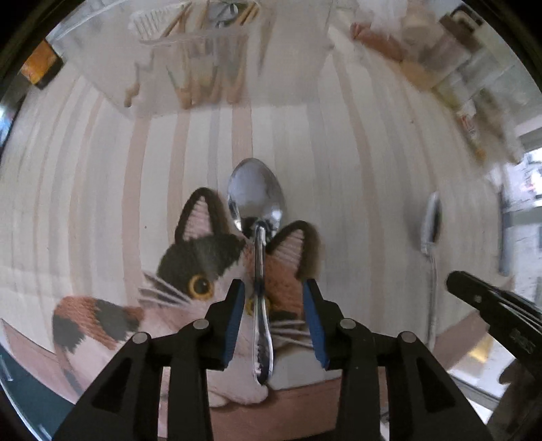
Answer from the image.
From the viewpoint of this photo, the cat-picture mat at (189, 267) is 14.1 cm away.
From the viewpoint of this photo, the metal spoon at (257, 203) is 14.5 cm away.
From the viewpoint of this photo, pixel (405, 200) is 16.9 cm away.
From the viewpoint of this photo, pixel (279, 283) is 14.8 cm away.
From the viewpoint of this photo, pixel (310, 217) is 15.5 cm away.
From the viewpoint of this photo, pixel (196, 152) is 14.7 cm away.
